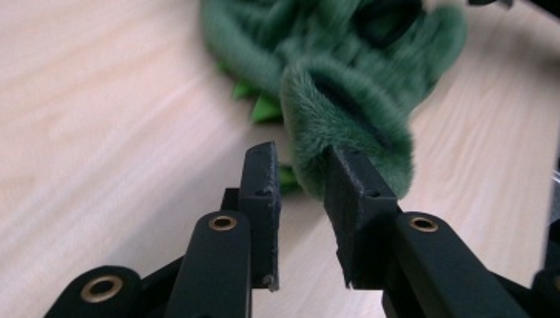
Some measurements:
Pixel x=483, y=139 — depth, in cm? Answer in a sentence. From where the picture was taken, pixel x=483, y=139 is about 24.2 centimetres away.
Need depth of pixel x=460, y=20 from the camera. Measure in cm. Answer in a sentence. Pixel x=460, y=20 is at a depth of 23.1 centimetres.
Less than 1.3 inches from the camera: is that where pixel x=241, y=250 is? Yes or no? no
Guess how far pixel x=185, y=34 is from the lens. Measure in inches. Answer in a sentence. Looking through the camera, pixel x=185, y=34 is about 8.6 inches away.
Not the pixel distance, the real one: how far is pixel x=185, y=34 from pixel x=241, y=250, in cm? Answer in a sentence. The 3D distance between pixel x=185, y=34 and pixel x=241, y=250 comes to 19.0 centimetres.
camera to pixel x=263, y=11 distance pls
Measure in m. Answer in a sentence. Looking through the camera, pixel x=263, y=11 is about 0.212 metres away.
